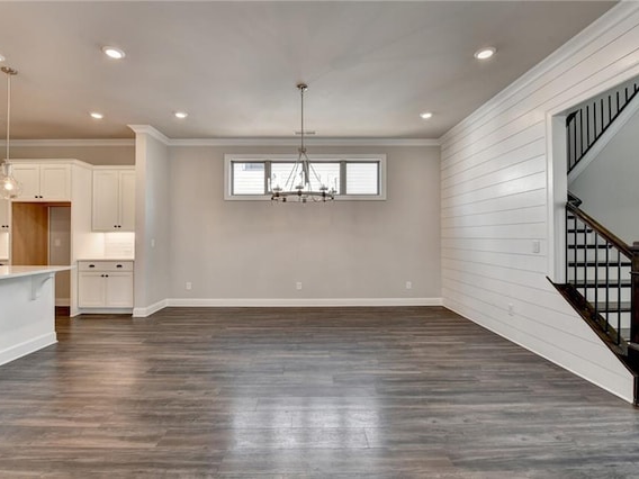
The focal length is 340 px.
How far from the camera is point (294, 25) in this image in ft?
9.12

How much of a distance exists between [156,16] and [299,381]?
3.24 m

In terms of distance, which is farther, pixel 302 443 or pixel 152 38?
pixel 152 38

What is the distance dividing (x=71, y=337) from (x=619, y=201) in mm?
7190

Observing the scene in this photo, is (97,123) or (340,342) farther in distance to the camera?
(97,123)

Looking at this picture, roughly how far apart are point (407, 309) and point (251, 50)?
4.57 metres

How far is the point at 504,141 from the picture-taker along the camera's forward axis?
410 cm

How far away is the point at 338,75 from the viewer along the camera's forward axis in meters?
3.67

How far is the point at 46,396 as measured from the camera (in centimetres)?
277

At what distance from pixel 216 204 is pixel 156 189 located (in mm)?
998

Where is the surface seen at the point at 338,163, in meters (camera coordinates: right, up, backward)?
(0.35, 1.42, -6.29)

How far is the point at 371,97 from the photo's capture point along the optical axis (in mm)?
4249

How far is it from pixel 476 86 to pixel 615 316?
2832 millimetres

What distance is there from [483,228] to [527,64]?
2.07 m

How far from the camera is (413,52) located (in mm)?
3185

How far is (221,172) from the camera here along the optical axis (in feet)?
20.5

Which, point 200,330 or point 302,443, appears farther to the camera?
point 200,330

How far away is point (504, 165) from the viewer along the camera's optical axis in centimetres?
409

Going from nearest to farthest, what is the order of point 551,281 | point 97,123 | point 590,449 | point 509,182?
point 590,449
point 551,281
point 509,182
point 97,123

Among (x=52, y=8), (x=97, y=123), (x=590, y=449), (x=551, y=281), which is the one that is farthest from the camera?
(x=97, y=123)

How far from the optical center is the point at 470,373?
3.10 metres

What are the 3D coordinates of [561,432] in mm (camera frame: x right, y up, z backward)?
(1589, -1264, -2156)

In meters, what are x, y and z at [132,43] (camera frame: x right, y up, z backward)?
(-1.69, 1.77, -3.08)
